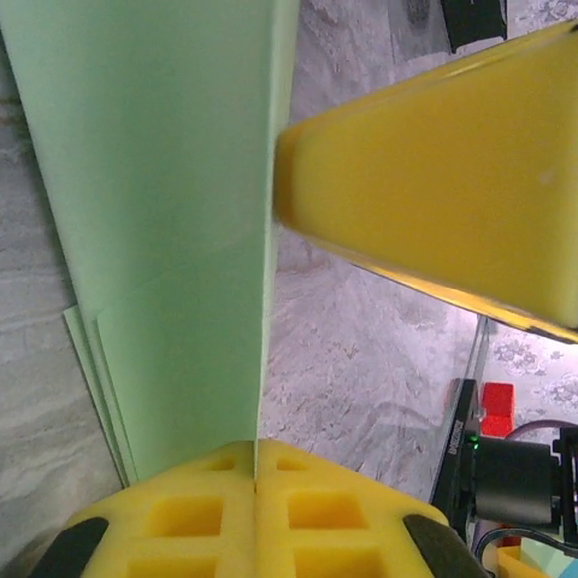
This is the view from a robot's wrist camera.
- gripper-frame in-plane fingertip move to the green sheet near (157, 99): Left: 14mm / up: 67mm.
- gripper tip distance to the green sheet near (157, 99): 69mm.
